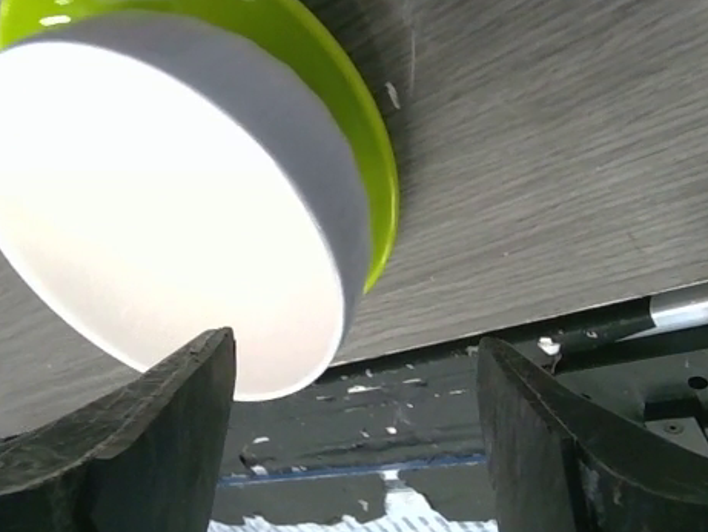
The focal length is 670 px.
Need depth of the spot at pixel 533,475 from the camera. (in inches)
roughly 3.8 in
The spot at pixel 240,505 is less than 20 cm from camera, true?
no
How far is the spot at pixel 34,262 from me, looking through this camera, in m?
roughly 0.206 m
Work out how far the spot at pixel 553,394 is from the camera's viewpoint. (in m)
roughly 0.103 m
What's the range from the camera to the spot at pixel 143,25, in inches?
roughly 5.9 in
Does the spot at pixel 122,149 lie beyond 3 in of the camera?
yes
